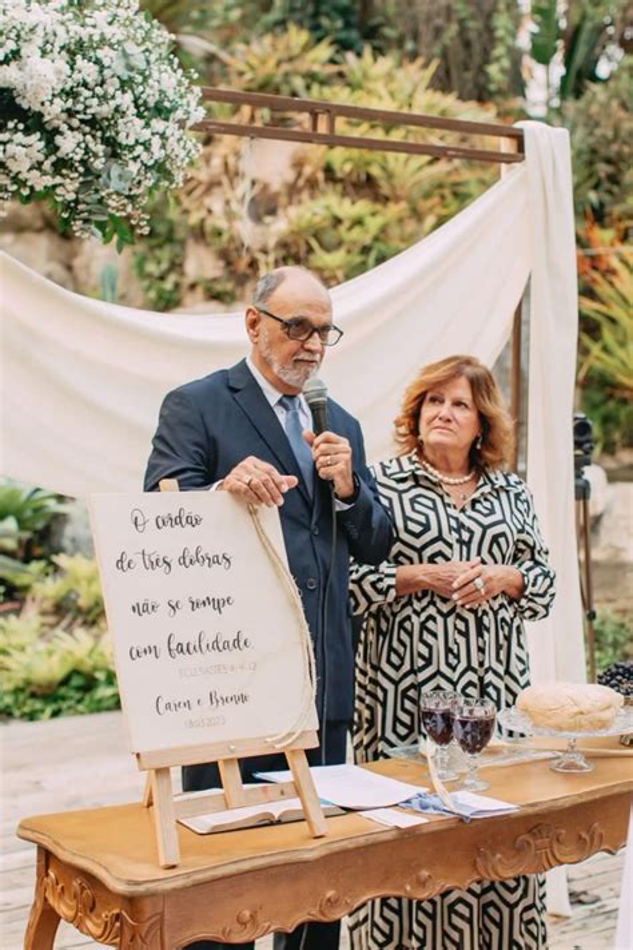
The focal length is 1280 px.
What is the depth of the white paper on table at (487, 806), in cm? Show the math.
Opposite edges: (450, 793), (516, 810)
Real size ≈ 12.0 cm
Size in pixels = sqrt((516 - 450)^2 + (810 - 793)^2) = 68 px
Distance = focal length * real size / size in pixels = 1280 * 12.0 / 68 = 225.9 cm
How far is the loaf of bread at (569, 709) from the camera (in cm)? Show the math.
Opposite edges: (516, 704), (622, 709)
Real size ≈ 20.7 cm
Size in pixels = sqrt((622 - 516)^2 + (709 - 704)^2) = 106 px
Distance = focal length * real size / size in pixels = 1280 * 20.7 / 106 = 250.0 cm
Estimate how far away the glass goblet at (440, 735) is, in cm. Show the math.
Opposite edges: (443, 690), (441, 780)
Real size ≈ 16.4 cm
Size in pixels = sqrt((443 - 441)^2 + (780 - 690)^2) = 90 px
Distance = focal length * real size / size in pixels = 1280 * 16.4 / 90 = 233.2 cm
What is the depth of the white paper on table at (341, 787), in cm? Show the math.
Opposite edges: (256, 776), (425, 791)
Real size ≈ 31.2 cm
Size in pixels = sqrt((425 - 256)^2 + (791 - 776)^2) = 170 px
Distance = focal length * real size / size in pixels = 1280 * 31.2 / 170 = 234.9 cm
